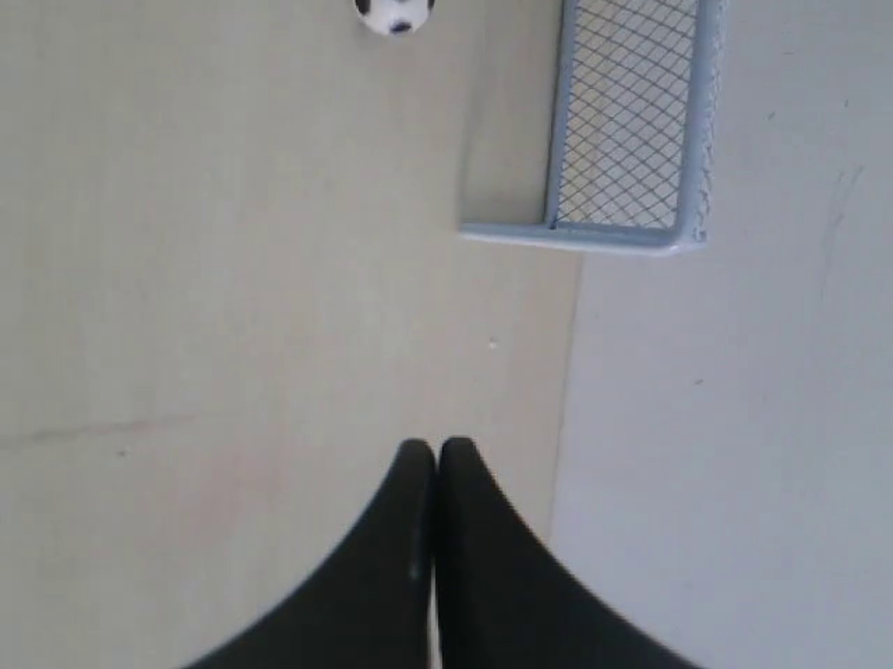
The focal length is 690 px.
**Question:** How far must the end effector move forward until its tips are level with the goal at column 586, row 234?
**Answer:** Roughly 20.6 centimeters ahead of the tips.

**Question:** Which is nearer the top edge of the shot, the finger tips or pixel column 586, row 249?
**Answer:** Pixel column 586, row 249 is closer to the top edge than the finger tips.

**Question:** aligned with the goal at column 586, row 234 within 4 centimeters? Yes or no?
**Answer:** No

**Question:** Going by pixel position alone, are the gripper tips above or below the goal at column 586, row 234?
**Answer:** In the image, the gripper tips are below the goal at column 586, row 234.

